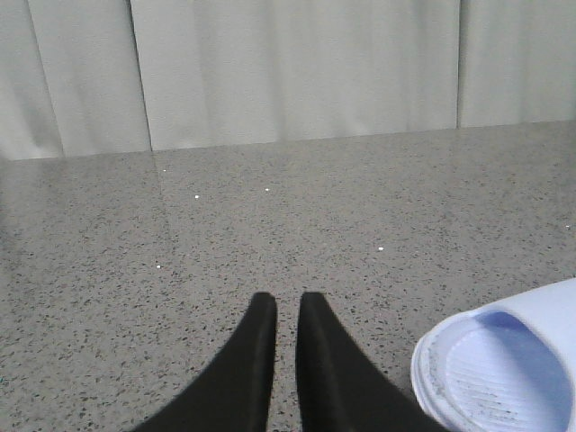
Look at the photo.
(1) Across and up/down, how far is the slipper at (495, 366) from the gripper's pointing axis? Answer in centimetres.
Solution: Shift 9 centimetres right and 6 centimetres down.
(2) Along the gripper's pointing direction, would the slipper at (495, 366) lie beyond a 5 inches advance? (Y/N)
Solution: N
